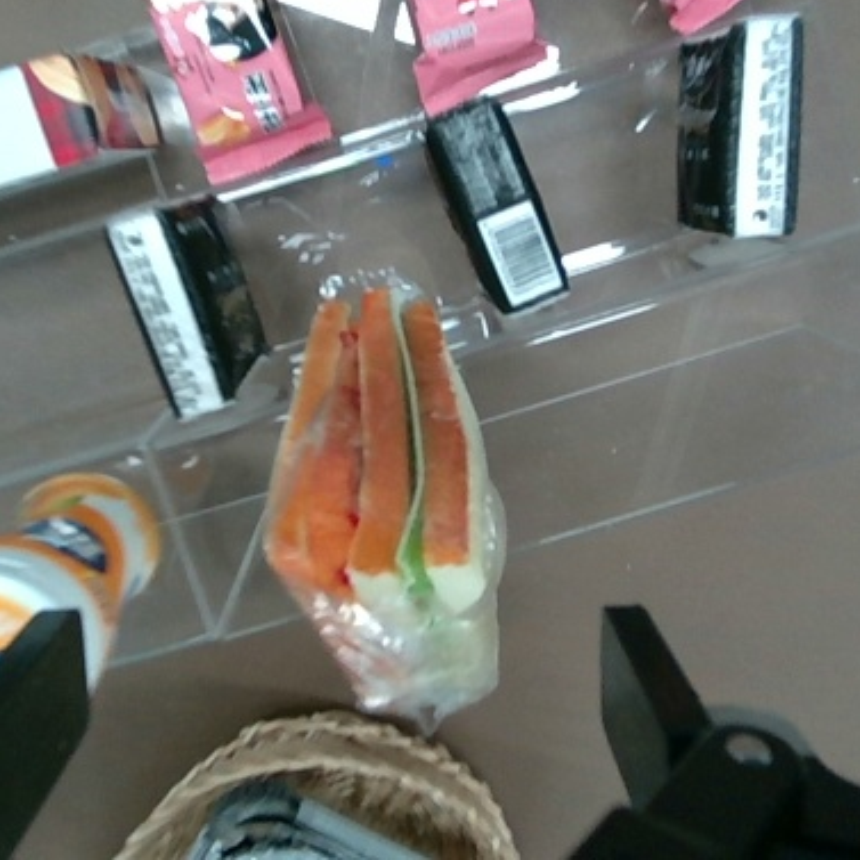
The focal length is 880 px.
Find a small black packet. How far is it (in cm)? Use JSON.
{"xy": [496, 208], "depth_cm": 30.2}
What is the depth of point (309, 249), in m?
0.44
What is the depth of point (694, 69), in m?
0.32
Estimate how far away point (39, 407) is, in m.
0.46
